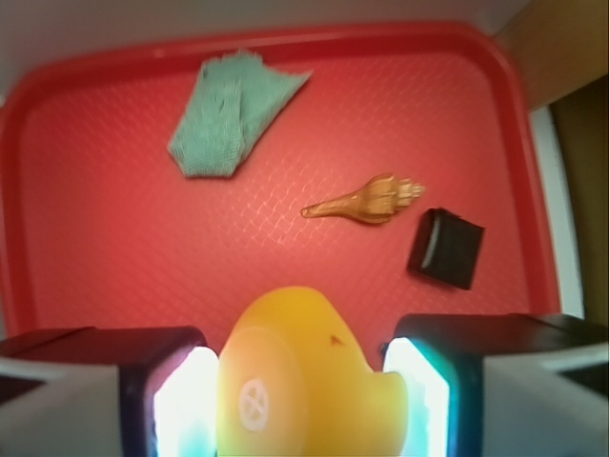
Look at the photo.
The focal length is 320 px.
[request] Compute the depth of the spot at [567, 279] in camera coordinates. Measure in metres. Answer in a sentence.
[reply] I'd estimate 0.253 m.
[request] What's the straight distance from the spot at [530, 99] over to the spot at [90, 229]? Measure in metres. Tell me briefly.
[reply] Just about 0.352 m.
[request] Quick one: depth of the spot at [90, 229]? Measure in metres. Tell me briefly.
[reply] Roughly 0.225 m.
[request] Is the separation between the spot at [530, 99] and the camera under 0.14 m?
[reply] No
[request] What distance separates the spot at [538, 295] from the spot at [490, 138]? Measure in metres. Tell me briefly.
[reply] About 0.131 m.
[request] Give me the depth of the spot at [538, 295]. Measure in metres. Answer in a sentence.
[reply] It's 0.234 m away.
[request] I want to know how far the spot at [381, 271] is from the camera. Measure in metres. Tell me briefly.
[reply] About 0.234 m.
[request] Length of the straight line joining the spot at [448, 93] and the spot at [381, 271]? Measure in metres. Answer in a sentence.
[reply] I get 0.152 m.
